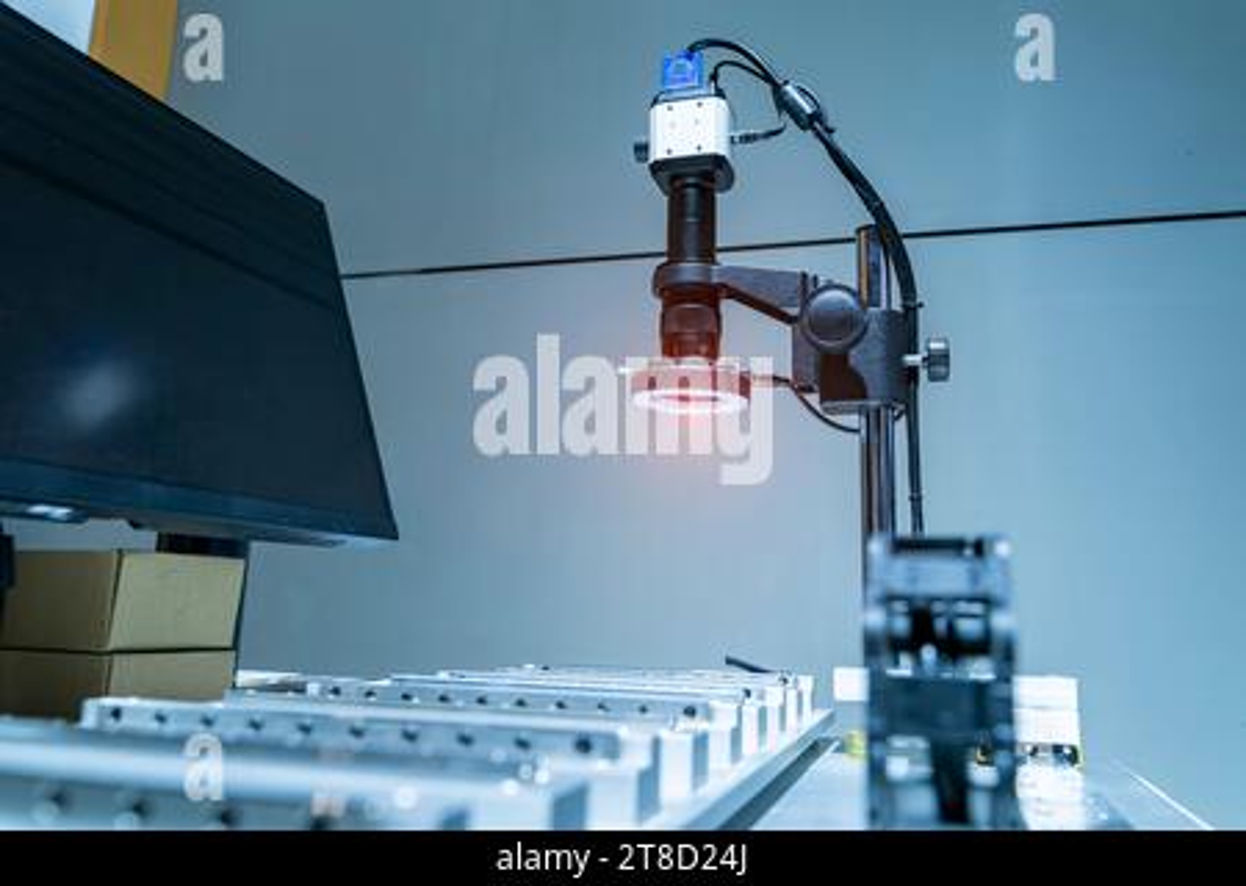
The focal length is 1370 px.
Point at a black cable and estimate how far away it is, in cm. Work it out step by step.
Location: (887, 233)
Edge pixels: (743, 45), (920, 532)
Size in the image = sqrt((920 - 743)^2 + (532 - 45)^2) = 518 px
Real size: about 37.0 cm
Distance = focal length * real size / size in the image = 1370 * 37.0 / 518 = 97.9 cm
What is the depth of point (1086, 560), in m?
1.24
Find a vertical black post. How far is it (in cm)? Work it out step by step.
Location: (876, 413)
Edge pixels: (865, 568), (873, 228)
Size in the image = sqrt((873 - 865)^2 + (568 - 228)^2) = 340 px
Real size: about 24.1 cm
Distance = focal length * real size / size in the image = 1370 * 24.1 / 340 = 97.1 cm
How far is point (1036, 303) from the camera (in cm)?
130.3
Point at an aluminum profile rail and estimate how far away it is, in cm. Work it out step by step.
Location: (419, 737)
Edge pixels: (87, 704), (657, 771)
Size in the image = sqrt((657 - 87)^2 + (771 - 704)^2) = 574 px
Real size: about 25.9 cm
Distance = focal length * real size / size in the image = 1370 * 25.9 / 574 = 61.8 cm
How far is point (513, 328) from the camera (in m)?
1.44
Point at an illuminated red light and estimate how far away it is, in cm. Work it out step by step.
Location: (690, 386)
Edge pixels: (629, 386), (748, 389)
Size in the image = sqrt((748 - 629)^2 + (389 - 386)^2) = 119 px
Real size: about 8.3 cm
Distance = focal length * real size / size in the image = 1370 * 8.3 / 119 = 95.6 cm
